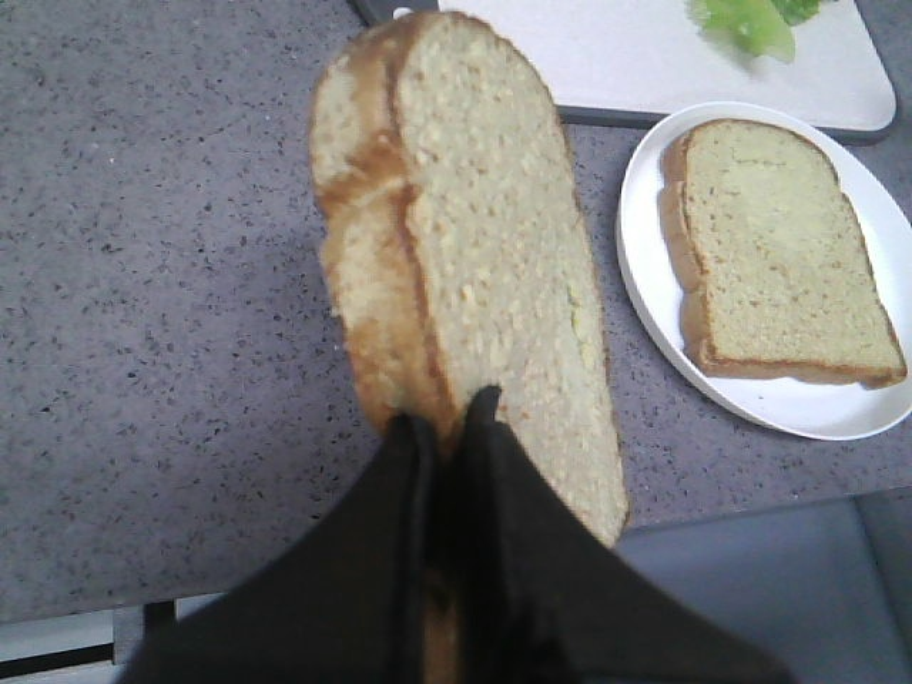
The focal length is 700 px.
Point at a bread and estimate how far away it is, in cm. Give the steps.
Pixel: (761, 228)
Edges: (751, 121), (799, 377)
Span in pixels = sqrt((799 - 751)**2 + (377 - 121)**2) = 260 px
Real span ~ 13.9 cm
Distance = focal length * real span / span in pixels = 700 * 13.9 / 260 = 37.4 cm
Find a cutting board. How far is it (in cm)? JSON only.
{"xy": [624, 63], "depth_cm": 38.8}
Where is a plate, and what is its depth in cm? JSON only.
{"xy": [818, 412], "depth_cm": 33.2}
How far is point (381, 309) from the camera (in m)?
0.118
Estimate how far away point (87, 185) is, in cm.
27.6
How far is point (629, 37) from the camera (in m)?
0.398
